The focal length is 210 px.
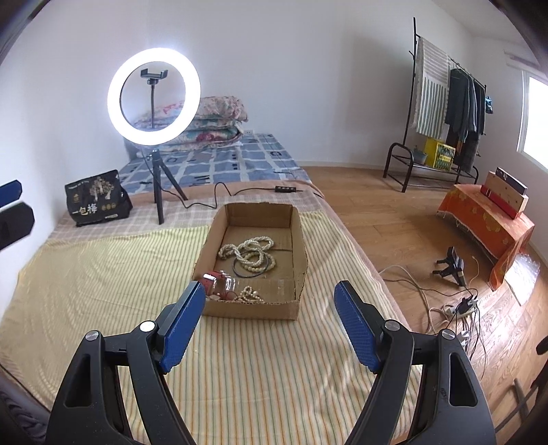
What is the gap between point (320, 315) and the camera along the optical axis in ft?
1.049

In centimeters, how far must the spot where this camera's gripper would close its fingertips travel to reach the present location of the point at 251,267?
27.1

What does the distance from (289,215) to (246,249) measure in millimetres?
132

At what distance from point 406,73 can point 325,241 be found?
2213 millimetres

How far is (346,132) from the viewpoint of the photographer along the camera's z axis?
172.9 centimetres

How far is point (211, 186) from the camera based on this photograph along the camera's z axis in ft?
2.333

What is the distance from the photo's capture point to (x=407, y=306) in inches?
26.27

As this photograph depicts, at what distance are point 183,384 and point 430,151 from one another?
231.8 cm

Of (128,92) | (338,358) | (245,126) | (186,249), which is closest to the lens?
(338,358)

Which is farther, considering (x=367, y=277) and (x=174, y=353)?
(x=367, y=277)

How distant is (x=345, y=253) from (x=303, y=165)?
62.26 inches

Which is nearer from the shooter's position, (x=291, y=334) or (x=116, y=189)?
(x=291, y=334)

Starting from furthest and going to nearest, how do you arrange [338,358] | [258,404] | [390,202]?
[390,202] > [338,358] > [258,404]

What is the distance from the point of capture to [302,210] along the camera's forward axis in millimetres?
589

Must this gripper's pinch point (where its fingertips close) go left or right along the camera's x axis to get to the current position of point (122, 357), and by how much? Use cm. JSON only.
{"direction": "left", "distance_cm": 5.8}

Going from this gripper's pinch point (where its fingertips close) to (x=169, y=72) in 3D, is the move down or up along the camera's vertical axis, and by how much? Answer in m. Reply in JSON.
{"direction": "up", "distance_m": 0.408}

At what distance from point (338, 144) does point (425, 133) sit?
2.839ft

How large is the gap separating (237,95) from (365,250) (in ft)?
4.773

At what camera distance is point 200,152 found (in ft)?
3.735

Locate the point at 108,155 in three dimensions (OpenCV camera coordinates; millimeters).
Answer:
(-880, -395, 854)

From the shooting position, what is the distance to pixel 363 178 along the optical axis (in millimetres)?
1718

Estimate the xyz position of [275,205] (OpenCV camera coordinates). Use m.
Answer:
(0.012, -0.049, 0.479)

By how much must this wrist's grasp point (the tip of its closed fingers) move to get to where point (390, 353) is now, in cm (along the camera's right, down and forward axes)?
(4.0, 0.7, -7.5)

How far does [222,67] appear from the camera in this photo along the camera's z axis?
4.175 feet

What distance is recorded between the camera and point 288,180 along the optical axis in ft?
2.532

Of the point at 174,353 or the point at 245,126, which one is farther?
the point at 245,126

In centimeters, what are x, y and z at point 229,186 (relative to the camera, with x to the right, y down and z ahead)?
(-13.7, -14.3, 71.1)
